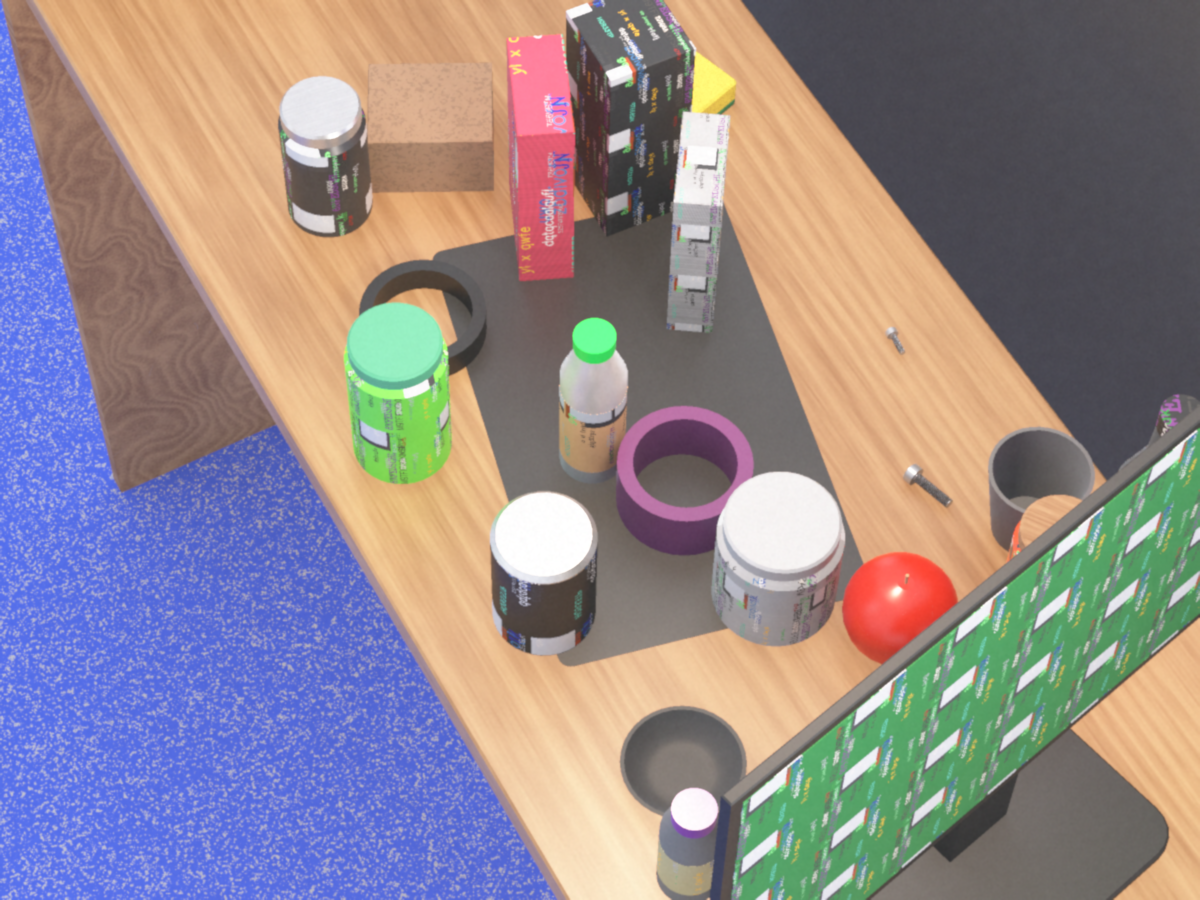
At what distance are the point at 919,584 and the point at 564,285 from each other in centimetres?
40.2

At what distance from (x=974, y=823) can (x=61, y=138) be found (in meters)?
1.131

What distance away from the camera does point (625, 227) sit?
2286 mm

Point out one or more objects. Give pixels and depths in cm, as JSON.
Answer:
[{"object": "bowl", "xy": [680, 756], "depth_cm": 203.8}, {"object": "bolt", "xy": [894, 338], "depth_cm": 222.9}]

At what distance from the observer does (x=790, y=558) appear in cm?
200.9

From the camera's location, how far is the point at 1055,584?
1.680m

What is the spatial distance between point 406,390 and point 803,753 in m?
0.592

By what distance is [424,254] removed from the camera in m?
2.274

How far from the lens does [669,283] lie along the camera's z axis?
86.16 inches

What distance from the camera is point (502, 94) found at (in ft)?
7.749

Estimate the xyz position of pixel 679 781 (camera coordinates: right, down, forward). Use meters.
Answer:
(0.055, 0.229, 2.028)

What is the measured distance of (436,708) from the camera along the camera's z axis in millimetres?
2996

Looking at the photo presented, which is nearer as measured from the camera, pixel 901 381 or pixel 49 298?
pixel 901 381

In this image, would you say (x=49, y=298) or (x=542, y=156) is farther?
(x=49, y=298)

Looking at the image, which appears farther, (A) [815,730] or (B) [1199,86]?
(B) [1199,86]

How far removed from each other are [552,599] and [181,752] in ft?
3.440

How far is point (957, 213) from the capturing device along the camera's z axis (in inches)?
109.25

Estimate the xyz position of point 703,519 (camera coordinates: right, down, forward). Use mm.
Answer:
(74, 50, 2091)
